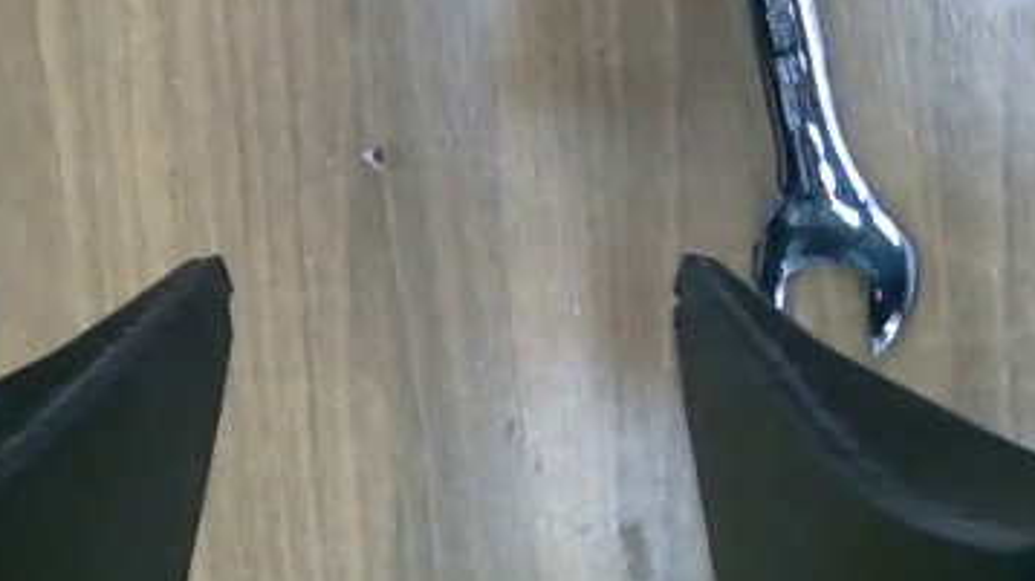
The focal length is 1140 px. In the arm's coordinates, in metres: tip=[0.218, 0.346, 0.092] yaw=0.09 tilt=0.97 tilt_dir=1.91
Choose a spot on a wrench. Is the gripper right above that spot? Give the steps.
Wrench: pixel (825, 218)
Where the gripper would land: (594, 257)
Error right in the image ≈ 0.044 m
Error up in the image ≈ 0.008 m
Image right, in the arm's axes = (cos(yaw), sin(yaw)) = (cos(0.09), sin(0.09)) = (0.996, 0.090)
Image up, in the arm's axes = (-sin(yaw), cos(yaw)) = (-0.090, 0.996)
Move = error right × image right + error up × image up = 0.044 × (0.996, 0.090) + 0.008 × (-0.090, 0.996) = (0.043, 0.012) m
Goal = tip + move = (0.218, 0.346) + (0.043, 0.012) = (0.261, 0.358) m
Distance to move = √(0.043² + 0.012²) = 0.045 m
Lined up (within 0.02 m)? 0.045 ≥ 0.02, so no
